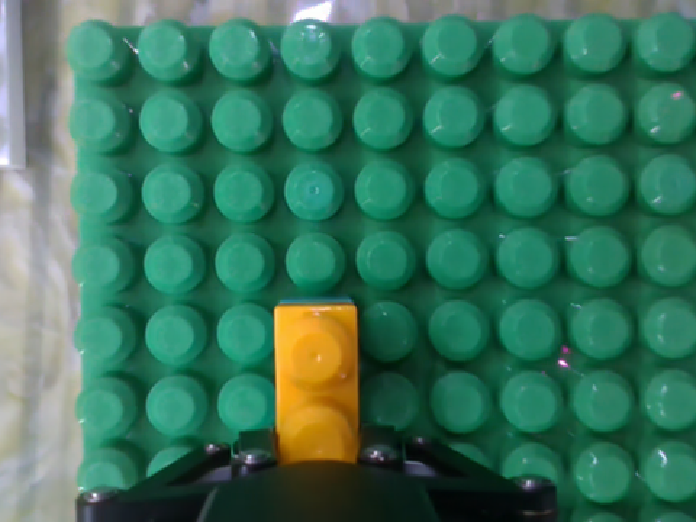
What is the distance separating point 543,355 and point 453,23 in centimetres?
15.1

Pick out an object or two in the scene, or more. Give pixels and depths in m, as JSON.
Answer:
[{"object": "yellow-orange bar", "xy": [316, 379], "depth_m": 0.190}]

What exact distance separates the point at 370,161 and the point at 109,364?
5.81 inches

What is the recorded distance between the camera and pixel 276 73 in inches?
11.59

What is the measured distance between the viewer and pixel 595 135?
0.954ft

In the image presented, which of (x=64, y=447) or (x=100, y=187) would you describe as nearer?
(x=100, y=187)

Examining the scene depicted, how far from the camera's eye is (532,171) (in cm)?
28.8

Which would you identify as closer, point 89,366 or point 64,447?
point 89,366

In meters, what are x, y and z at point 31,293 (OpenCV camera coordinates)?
(-0.168, 0.017, 0.345)

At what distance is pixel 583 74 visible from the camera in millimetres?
294

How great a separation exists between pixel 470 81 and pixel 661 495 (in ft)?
0.655

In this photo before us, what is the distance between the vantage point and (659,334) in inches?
11.51

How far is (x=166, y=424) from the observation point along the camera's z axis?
286 millimetres

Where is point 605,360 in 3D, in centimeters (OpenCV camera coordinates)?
(11.4, 4.4, 29.5)

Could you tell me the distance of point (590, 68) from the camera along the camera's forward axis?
29.1 cm

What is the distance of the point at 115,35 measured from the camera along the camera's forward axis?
285 millimetres

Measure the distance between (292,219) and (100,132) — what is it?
0.091m
